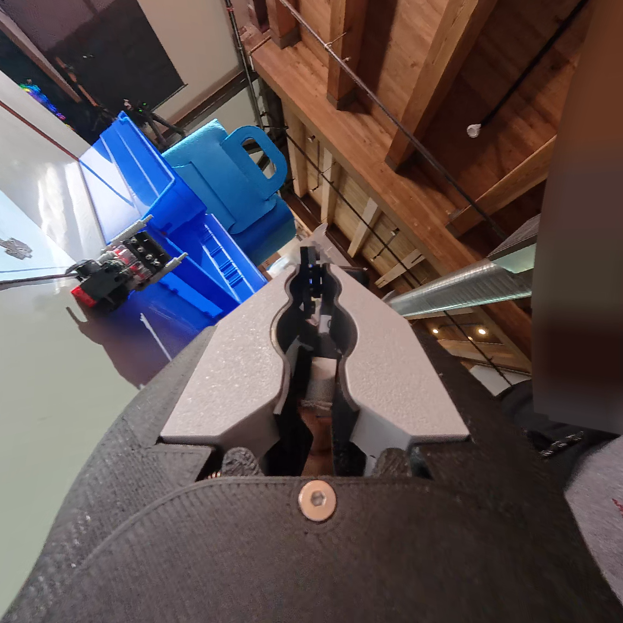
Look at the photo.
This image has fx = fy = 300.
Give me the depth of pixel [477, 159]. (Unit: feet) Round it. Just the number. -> 10
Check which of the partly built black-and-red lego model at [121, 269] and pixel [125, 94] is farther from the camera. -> pixel [125, 94]
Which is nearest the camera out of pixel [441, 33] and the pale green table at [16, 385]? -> pale green table at [16, 385]
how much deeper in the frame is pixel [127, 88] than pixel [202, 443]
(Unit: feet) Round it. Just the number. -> 12
